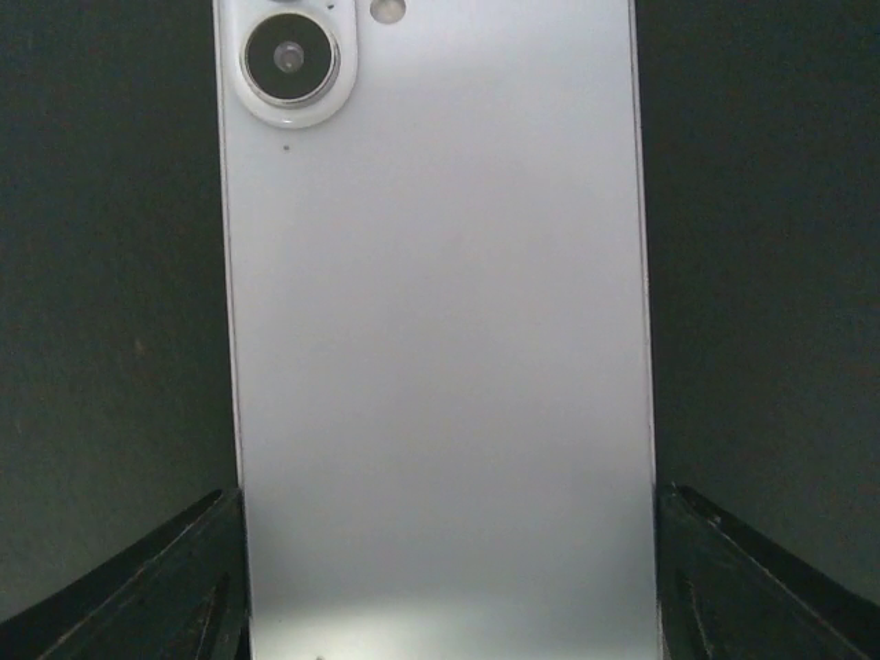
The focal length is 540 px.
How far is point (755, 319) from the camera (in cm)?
9.7
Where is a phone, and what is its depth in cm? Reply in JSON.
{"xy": [437, 301], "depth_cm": 8.9}
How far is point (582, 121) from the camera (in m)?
0.090
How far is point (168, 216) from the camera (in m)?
0.097
